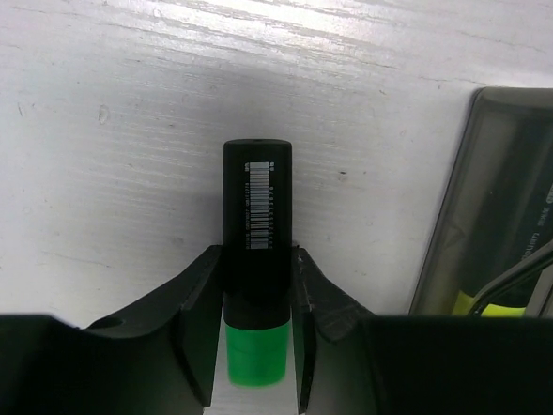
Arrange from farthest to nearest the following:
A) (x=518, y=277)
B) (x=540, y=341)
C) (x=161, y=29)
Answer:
(x=518, y=277), (x=161, y=29), (x=540, y=341)

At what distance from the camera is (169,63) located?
12.4 cm

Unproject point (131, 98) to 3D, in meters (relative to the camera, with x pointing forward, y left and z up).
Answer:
(0.127, 0.050, 0.038)

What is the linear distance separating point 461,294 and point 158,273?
12.8 cm

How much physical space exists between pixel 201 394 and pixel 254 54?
0.11 m

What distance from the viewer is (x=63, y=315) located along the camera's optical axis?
0.506ft

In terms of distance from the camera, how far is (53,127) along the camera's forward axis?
128 millimetres

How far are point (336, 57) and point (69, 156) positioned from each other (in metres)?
0.10

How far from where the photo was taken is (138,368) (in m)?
0.05

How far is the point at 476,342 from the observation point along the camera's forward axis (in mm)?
33

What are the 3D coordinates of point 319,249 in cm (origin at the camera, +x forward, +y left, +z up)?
(15.4, -1.8, -1.7)

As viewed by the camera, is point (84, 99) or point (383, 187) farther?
point (383, 187)

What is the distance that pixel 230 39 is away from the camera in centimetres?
12.3

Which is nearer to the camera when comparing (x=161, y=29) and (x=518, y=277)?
(x=161, y=29)

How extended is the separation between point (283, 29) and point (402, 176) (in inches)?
2.76

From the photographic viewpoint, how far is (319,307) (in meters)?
0.09

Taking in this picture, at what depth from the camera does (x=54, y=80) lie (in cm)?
12.3

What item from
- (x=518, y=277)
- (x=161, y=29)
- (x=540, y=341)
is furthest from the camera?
(x=518, y=277)

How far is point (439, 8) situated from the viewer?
0.13 m

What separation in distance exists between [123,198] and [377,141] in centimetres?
9.9

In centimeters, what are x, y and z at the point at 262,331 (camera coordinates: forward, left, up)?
(14.0, 0.5, -4.8)

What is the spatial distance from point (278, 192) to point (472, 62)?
0.08m
